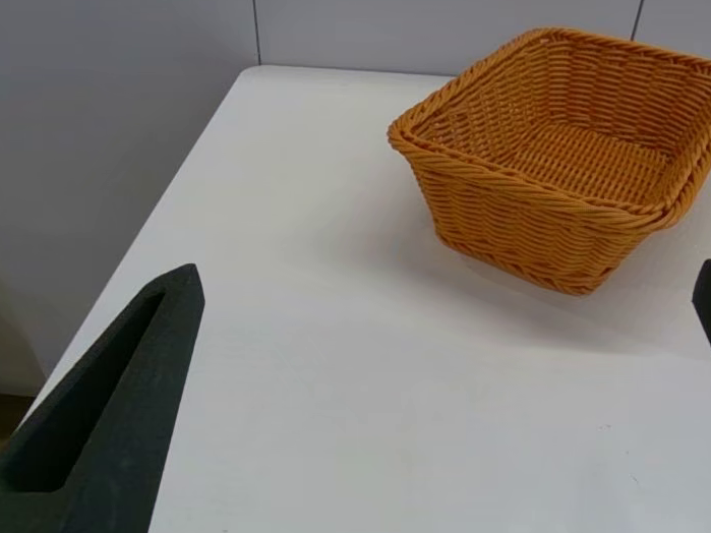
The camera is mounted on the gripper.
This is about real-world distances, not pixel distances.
<question>I'd like to know the distance between point 383,167 and point 162,296.</question>
<answer>Around 18.9 inches</answer>
<question>How far is the orange-tan basket located at 571,156 from me, looking through this camera?</question>
<answer>Around 23.0 inches</answer>
<question>Please tell me whether point 316,225 or point 162,296 is farther from the camera.</question>
<answer>Point 316,225</answer>
<question>What's the camera's distance to point 73,461?</question>
<answer>Around 3.3 inches</answer>
<question>How far off is point 383,167 from whoever took this picture?</question>
<answer>Around 22.7 inches</answer>
<question>Tell me how far it is between the orange-tan basket located at 571,156 and point 367,387.</question>
<answer>Around 12.9 inches</answer>
